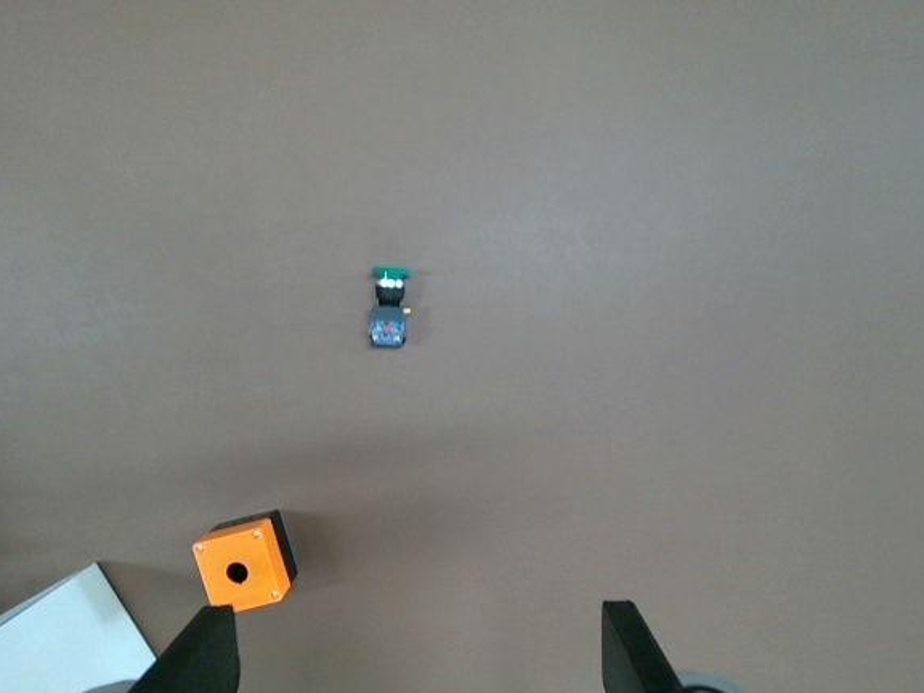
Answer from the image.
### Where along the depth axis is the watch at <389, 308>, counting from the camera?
Somewhere near 62.2 cm.

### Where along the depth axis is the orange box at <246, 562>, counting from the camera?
Somewhere near 61.0 cm.

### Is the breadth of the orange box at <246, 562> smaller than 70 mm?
No.

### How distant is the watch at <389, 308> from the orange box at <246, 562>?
~28.8 cm

